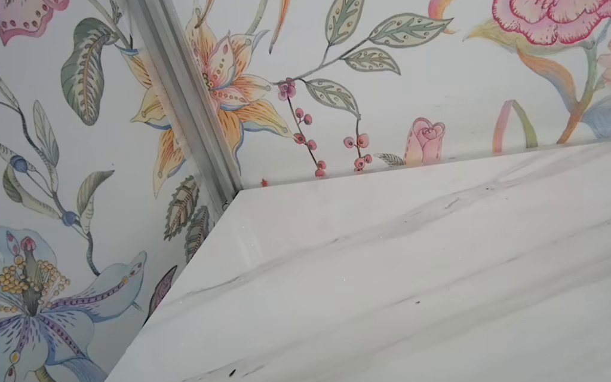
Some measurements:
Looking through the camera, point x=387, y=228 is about 15 inches away.
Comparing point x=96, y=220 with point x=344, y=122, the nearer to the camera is point x=96, y=220.
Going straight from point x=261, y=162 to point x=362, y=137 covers 6 inches.
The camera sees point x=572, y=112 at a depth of 17 inches.
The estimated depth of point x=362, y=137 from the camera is 20 inches.
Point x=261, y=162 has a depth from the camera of 23 inches.
